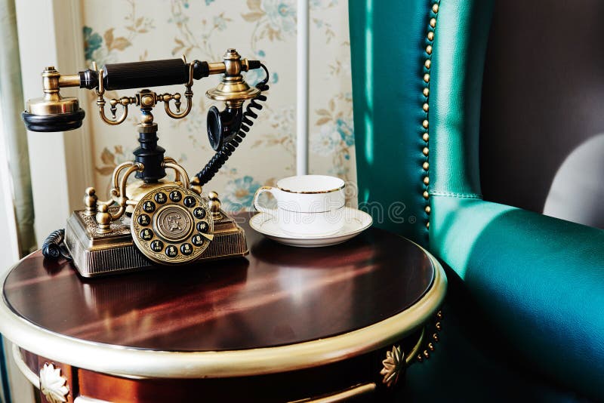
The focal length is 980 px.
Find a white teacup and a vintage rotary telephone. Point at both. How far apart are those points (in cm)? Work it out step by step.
White teacup: at (307, 204), depth ≈ 124.6 cm
Vintage rotary telephone: at (151, 196), depth ≈ 115.7 cm
Offset across the image ≈ 18.6 cm
Depth offset = 124.6 - 115.7 = 8.9 cm
Total distance = √(offset across the image² + depth offset²) = √(18.6² + 8.9²) = 20.6 cm
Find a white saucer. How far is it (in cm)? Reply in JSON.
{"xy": [312, 241], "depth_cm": 125.7}
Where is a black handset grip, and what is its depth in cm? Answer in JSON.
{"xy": [143, 74], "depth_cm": 112.4}
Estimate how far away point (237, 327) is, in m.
1.029
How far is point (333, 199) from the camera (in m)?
1.253
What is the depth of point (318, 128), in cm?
172.0
